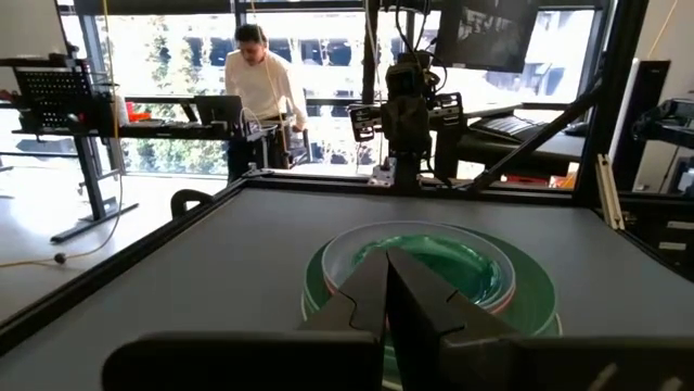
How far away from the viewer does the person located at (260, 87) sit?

approximately 254.8 centimeters

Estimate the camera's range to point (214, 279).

approximately 43.9 centimeters

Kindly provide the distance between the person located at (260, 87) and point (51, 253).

approximately 176.2 centimeters

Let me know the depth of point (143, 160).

approximately 352.0 centimeters

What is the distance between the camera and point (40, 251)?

approximately 226.7 centimeters

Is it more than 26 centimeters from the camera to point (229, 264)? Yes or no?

yes

